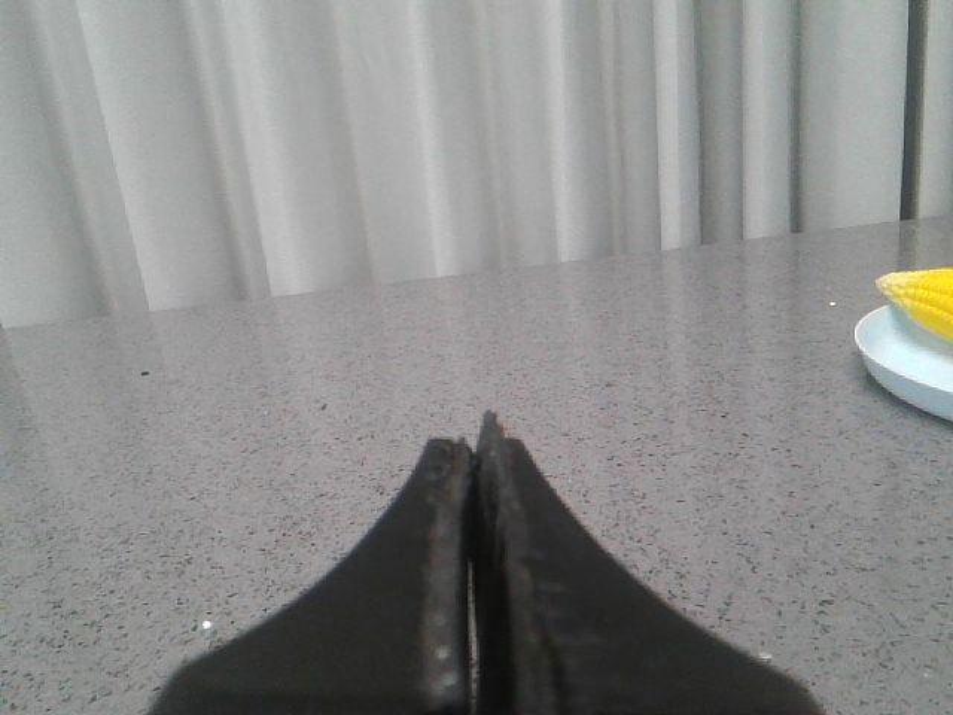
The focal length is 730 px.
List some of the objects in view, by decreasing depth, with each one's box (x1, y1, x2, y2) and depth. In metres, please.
1. white curtain: [0, 0, 953, 326]; 0.712 m
2. white plate: [855, 305, 953, 420]; 0.406 m

